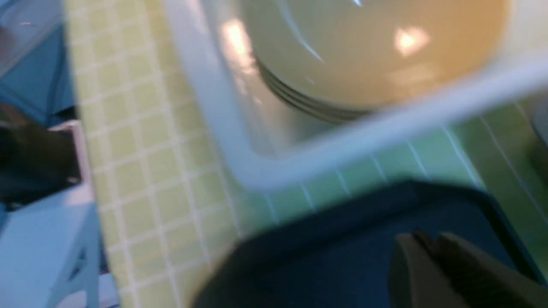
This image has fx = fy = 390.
[INFO] the spot at (98, 85) z-depth: 49 cm
[INFO] estimated 3D distance, the spot at (176, 226) to the spot at (150, 35): 25 cm
[INFO] further back: the spot at (150, 35) or the spot at (176, 226): The spot at (150, 35)
[INFO] range offset the spot at (209, 168) behind the spot at (528, 79): 15 cm
[INFO] Euclidean distance the spot at (145, 273) to the spot at (98, 85): 24 cm
[INFO] est. distance the spot at (37, 40) to the spot at (528, 79): 71 cm
[INFO] larger camera distance the spot at (145, 273) or the spot at (37, 40): The spot at (37, 40)
